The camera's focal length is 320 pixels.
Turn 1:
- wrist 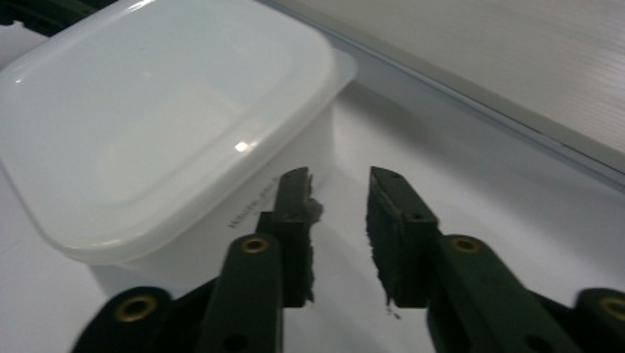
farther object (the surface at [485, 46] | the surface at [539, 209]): The surface at [485, 46]
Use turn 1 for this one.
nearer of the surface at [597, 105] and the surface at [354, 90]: The surface at [597, 105]
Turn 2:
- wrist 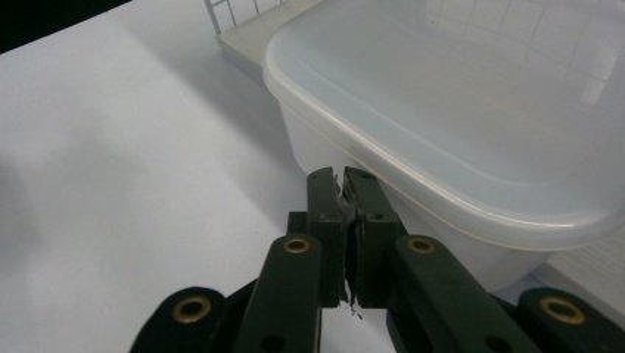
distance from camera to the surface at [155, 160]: 20.6 cm
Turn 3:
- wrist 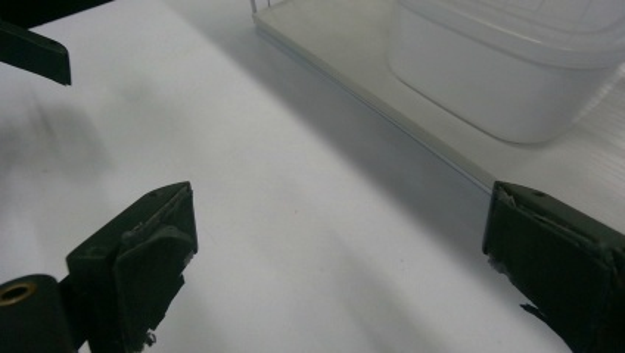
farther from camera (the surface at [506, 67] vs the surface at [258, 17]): The surface at [258, 17]
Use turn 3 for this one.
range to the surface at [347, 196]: 18.9 cm
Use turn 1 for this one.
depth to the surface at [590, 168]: 14.5 cm
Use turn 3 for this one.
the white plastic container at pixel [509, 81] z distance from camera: 15.4 cm
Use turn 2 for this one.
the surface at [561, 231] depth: 7.3 cm
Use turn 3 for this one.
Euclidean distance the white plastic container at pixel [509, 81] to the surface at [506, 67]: 0.8 cm
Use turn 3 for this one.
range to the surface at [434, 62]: 18.3 cm
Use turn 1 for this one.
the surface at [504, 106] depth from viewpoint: 15.7 cm
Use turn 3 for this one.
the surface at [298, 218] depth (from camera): 18.3 cm
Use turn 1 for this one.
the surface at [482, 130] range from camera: 16.6 cm
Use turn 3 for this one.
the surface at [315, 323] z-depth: 15.0 cm
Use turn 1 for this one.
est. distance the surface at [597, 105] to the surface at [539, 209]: 5.7 cm
